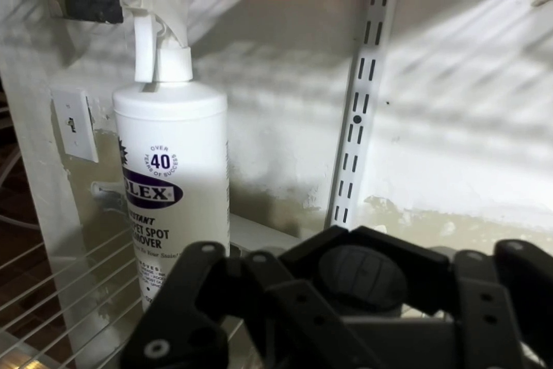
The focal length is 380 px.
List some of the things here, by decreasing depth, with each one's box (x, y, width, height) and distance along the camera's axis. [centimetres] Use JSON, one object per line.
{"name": "white metal shelf track", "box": [329, 0, 63, 228], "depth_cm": 37.3}
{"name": "white spray bottle", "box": [113, 0, 116, 308], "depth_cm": 24.8}

